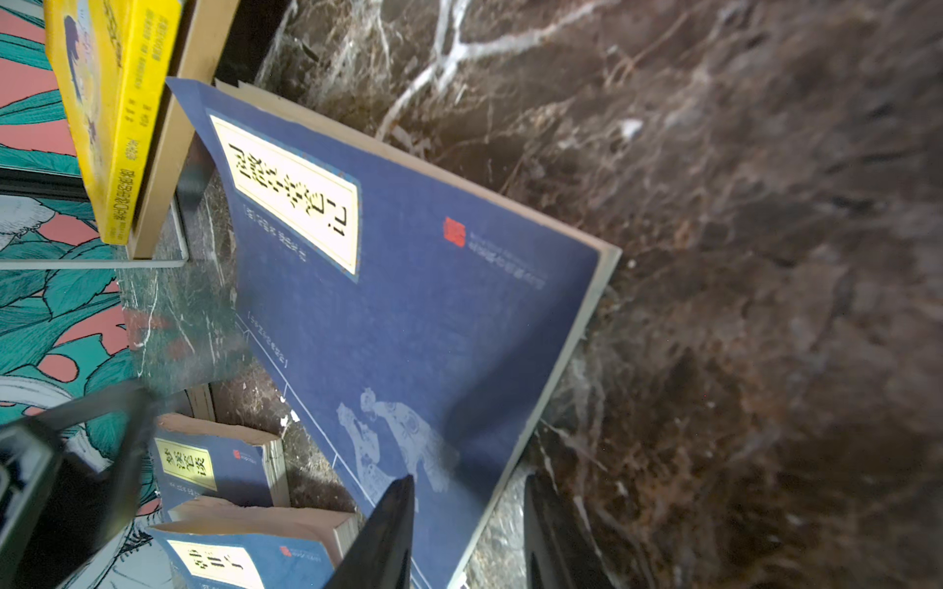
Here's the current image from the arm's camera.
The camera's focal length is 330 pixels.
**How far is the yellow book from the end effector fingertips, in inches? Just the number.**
9.4

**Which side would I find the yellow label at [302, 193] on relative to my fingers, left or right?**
left

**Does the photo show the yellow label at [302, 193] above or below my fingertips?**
above

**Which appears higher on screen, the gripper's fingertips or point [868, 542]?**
the gripper's fingertips

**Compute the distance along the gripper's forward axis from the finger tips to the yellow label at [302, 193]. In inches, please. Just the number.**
2.7

